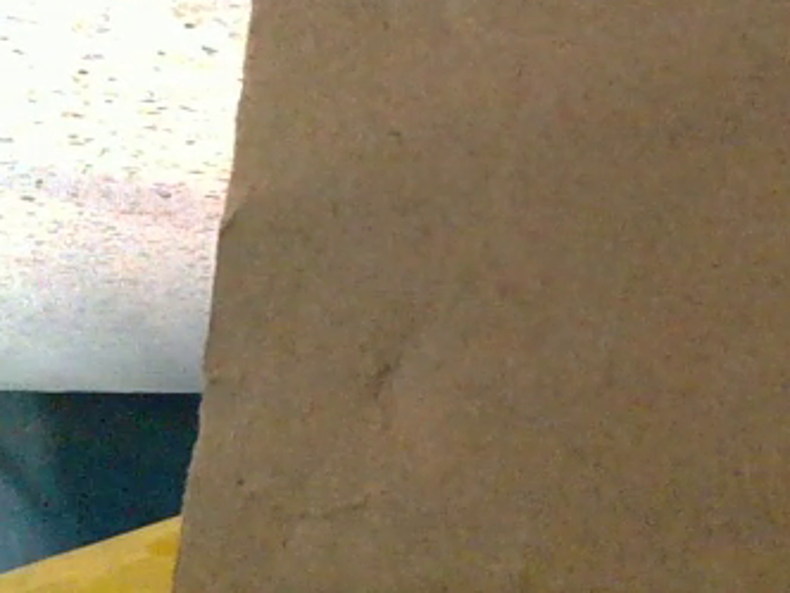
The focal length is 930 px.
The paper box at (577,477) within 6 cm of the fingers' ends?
yes

